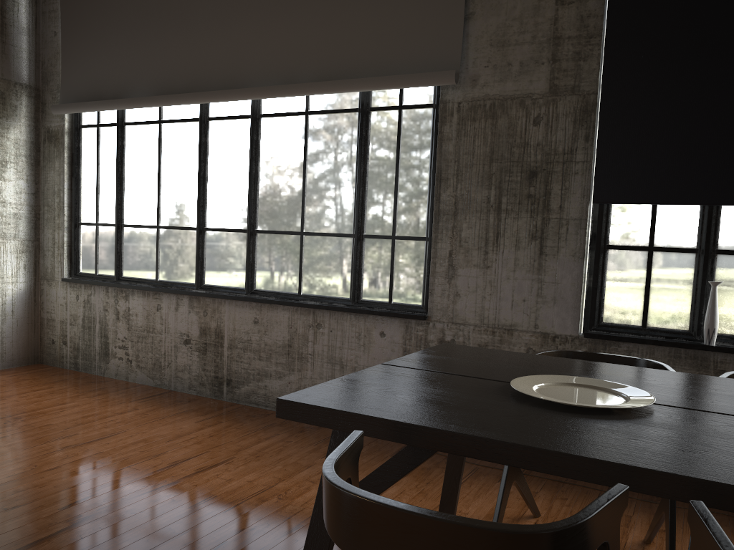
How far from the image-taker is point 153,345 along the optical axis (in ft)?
20.8

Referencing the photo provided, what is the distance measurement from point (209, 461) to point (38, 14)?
17.8 ft

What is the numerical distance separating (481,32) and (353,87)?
3.44ft

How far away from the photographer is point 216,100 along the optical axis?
5.64 meters

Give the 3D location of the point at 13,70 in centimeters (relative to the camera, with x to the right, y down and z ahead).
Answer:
(-370, -236, 665)

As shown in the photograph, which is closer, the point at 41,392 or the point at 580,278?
the point at 580,278

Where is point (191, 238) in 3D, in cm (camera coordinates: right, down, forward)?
(-170, -55, 617)

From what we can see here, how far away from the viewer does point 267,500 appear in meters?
3.76

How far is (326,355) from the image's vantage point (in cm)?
541

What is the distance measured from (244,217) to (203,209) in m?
0.49

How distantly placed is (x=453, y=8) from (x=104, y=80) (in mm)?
3720

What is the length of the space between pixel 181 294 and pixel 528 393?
14.8 feet

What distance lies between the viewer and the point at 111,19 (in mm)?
6329

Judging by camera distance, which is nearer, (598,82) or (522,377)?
(522,377)

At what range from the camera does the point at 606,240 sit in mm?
4406

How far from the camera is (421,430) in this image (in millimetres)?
1937

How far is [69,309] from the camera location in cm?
690

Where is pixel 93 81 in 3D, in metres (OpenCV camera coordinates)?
(-2.80, -2.19, 6.49)

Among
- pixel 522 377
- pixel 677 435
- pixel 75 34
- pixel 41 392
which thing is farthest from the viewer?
pixel 75 34

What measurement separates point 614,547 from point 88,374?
6331 millimetres

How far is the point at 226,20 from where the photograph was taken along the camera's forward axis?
5673 millimetres

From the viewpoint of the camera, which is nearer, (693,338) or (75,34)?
(693,338)

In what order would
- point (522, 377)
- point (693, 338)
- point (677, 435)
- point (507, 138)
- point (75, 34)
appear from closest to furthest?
point (677, 435) → point (522, 377) → point (693, 338) → point (507, 138) → point (75, 34)
